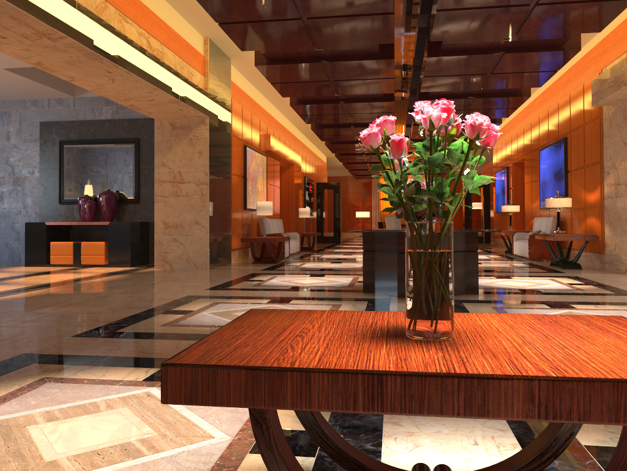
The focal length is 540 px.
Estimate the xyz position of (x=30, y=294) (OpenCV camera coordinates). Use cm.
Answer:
(-331, 95, 635)

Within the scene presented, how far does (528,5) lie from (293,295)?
4.26 meters

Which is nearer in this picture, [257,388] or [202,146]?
[257,388]

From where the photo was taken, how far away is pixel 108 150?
11.1 m

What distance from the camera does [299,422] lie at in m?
2.23

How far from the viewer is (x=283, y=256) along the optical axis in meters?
12.1

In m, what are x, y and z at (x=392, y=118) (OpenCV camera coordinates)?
(0.20, -0.24, 1.36)

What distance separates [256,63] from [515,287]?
5.02 m

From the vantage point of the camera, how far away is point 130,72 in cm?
686

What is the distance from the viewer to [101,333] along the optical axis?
407 centimetres

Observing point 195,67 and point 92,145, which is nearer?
point 195,67

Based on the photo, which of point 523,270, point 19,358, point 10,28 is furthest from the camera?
point 523,270

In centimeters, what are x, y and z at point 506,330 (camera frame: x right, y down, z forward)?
(51, 31, 144)

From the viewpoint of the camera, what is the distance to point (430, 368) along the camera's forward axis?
106 centimetres

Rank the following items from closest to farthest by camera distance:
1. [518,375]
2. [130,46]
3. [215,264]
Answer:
[518,375], [130,46], [215,264]

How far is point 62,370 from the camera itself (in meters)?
3.06

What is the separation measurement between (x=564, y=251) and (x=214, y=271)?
24.5 feet

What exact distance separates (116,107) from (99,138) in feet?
2.40

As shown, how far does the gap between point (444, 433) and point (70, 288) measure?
19.8 feet

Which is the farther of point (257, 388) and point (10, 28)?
point (10, 28)

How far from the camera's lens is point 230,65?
11.1 m

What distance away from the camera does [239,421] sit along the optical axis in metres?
2.26

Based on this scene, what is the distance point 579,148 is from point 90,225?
9.73 metres
